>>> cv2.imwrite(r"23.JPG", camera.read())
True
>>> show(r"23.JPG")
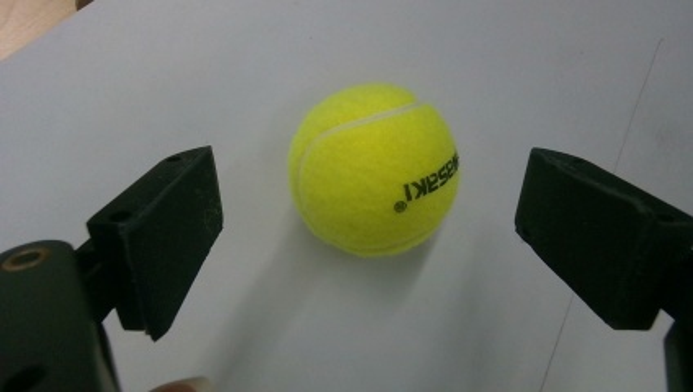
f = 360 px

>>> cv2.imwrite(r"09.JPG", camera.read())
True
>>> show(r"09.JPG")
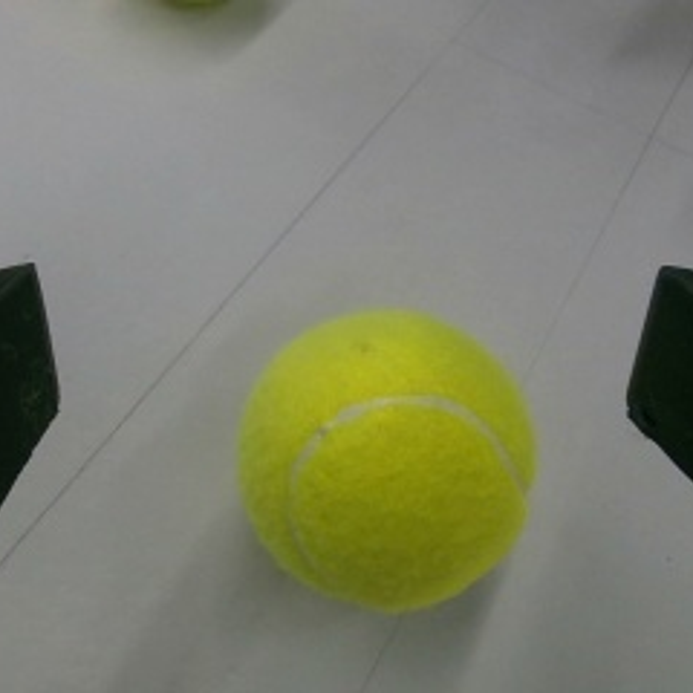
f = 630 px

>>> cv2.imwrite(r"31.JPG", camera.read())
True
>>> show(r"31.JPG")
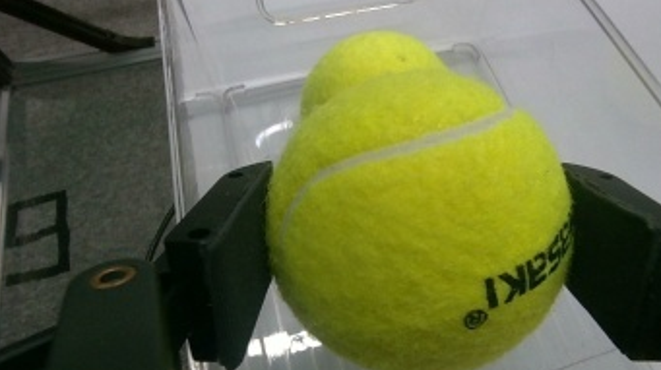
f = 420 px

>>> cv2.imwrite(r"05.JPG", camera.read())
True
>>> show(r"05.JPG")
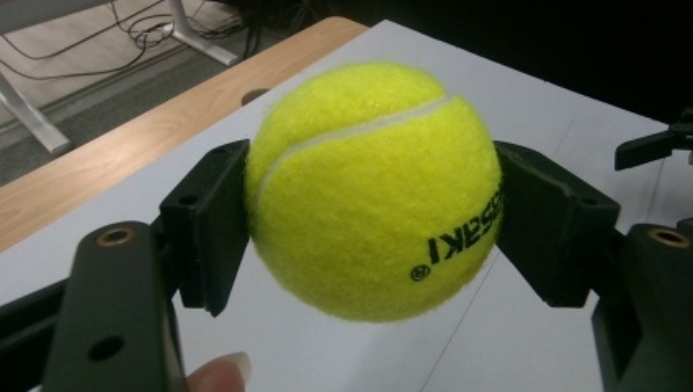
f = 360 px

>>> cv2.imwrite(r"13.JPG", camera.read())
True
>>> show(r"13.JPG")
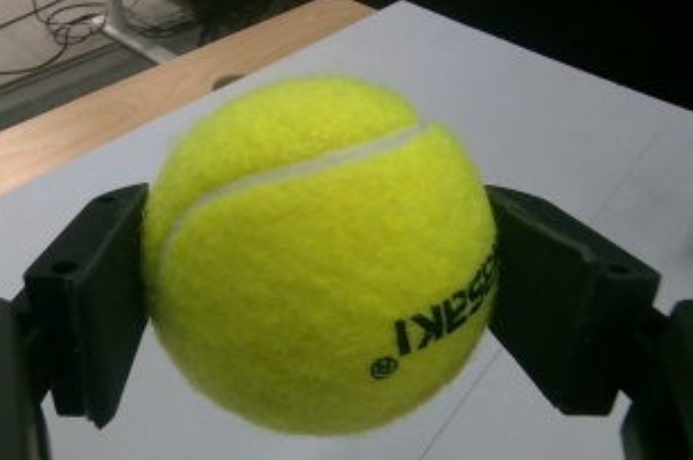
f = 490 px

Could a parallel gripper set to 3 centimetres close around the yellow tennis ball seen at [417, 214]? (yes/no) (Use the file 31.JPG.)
no
